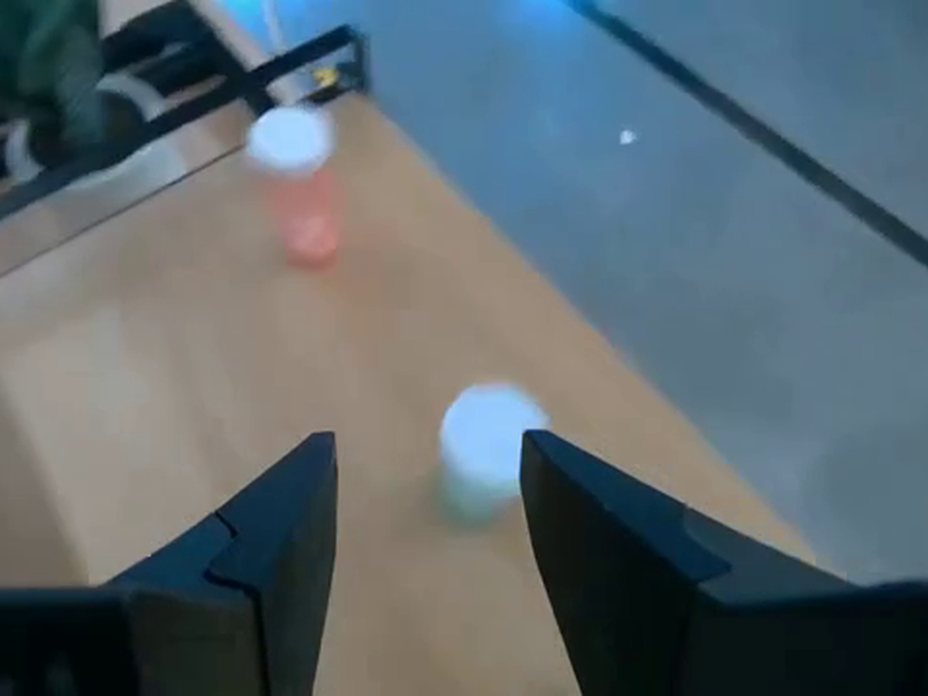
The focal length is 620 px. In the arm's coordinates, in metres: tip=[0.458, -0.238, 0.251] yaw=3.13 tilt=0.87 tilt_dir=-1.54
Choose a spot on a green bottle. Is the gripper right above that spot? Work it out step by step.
Green bottle: pixel (486, 449)
Where the gripper would land: (430, 566)
Offset right in the picture ~ 0.013 m
Offset up in the picture ~ 0.016 m
Picture right, in the arm's axes = (cos(yaw), sin(yaw)) = (cos(3.13), sin(3.13)) = (-1.000, 0.012)
Picture up, in the arm's axes = (-sin(yaw), cos(yaw)) = (-0.012, -1.000)
Move = offset right * picture right + offset up * picture up = 0.013 * (-1.000, 0.012) + 0.016 * (-0.012, -1.000) = (-0.013, -0.016) m
Target = tip + move = (0.458, -0.238) + (-0.013, -0.016) = (0.445, -0.254) m
Length of the move = sqrt((-0.013)**2 + (-0.016)**2) = 0.021 m
Lined up (within 0.02 m)? 0.021 >= 0.02, so no
